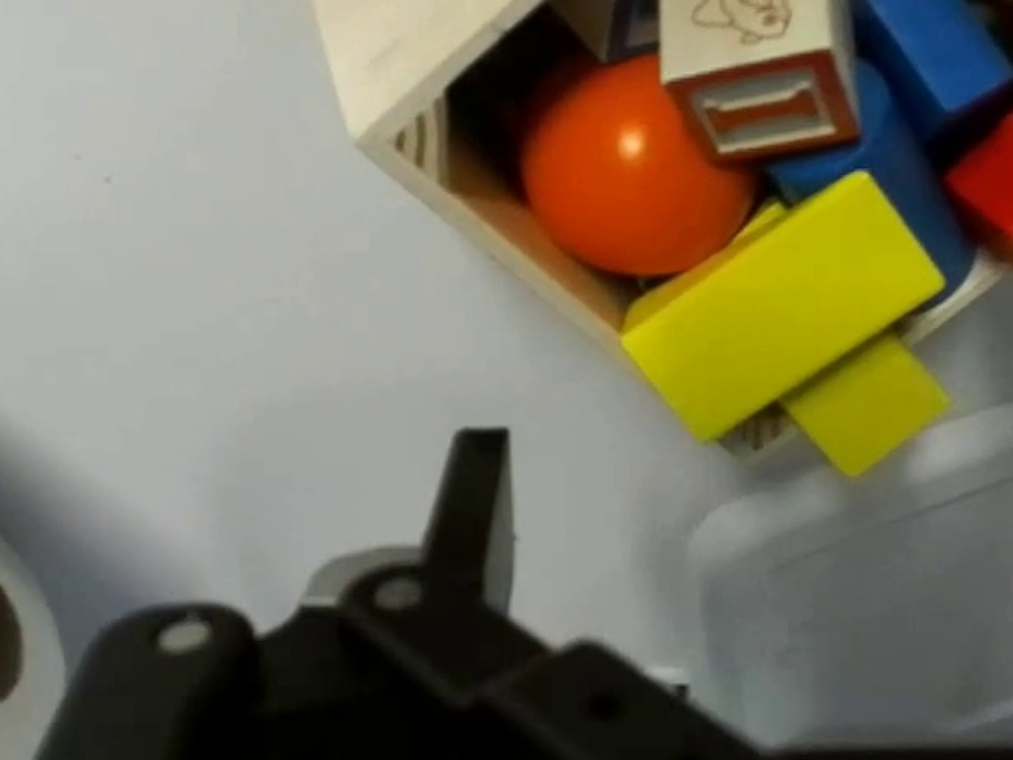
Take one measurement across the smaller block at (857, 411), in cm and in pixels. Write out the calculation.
Physical size ≈ 2.8 cm
Edge pixels: (815, 443), (921, 365)
Apparent size = √((921 − 815)² + (443 − 365)²) = 132 px
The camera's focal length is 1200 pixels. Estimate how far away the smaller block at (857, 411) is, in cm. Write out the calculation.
Depth = focal length × physical size / apparent size = 1200 × 2.8 / 132 = 25.5 cm
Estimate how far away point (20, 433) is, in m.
0.292
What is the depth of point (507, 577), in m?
0.145
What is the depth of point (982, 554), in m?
0.437
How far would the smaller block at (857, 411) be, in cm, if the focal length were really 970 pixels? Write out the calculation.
Depth = focal length × physical size / apparent size = 970 × 2.8 / 132 = 20.6 cm
